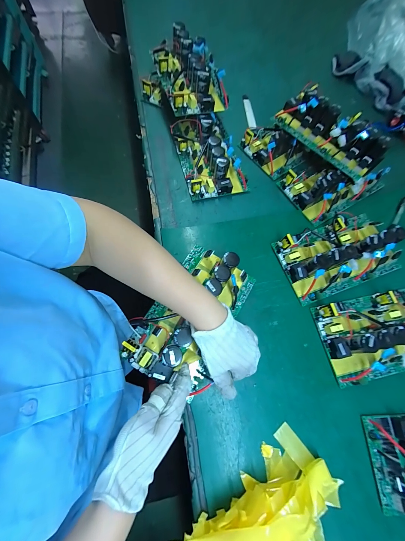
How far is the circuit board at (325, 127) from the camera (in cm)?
48.0
